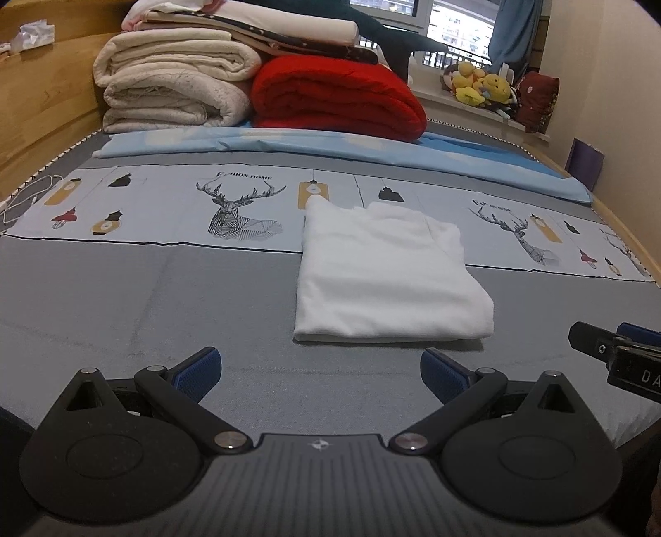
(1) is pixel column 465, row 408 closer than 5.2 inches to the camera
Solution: Yes.
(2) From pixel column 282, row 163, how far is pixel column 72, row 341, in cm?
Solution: approx 59.2 centimeters
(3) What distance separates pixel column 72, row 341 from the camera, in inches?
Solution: Estimated at 11.0 inches.
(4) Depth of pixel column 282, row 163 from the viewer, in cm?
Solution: I'd estimate 70.4 centimeters.
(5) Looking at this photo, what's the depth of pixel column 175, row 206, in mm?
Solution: About 516 millimeters from the camera.
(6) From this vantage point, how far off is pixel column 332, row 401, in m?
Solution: About 0.286 meters from the camera.
